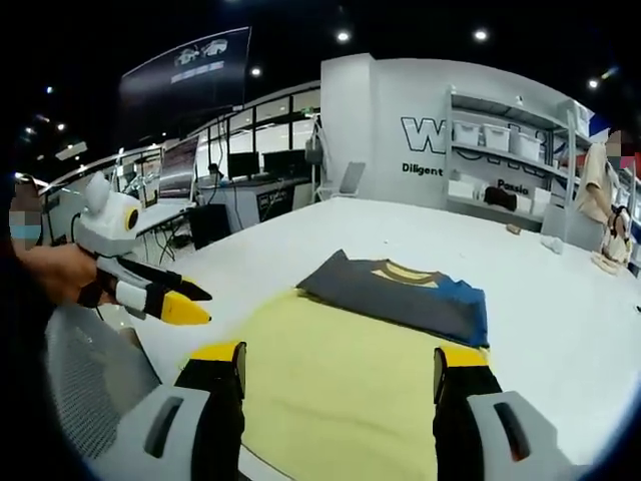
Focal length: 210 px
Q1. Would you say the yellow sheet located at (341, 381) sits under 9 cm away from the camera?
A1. No.

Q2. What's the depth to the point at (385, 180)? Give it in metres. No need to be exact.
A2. Approximately 2.63 m.

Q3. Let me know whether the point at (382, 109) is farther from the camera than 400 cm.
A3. No.

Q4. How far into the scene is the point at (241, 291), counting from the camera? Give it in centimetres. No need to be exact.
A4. Approximately 38 cm.

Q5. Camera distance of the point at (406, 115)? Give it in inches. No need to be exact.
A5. Approximately 86 in.

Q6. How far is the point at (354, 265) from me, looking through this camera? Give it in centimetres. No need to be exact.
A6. Approximately 46 cm.

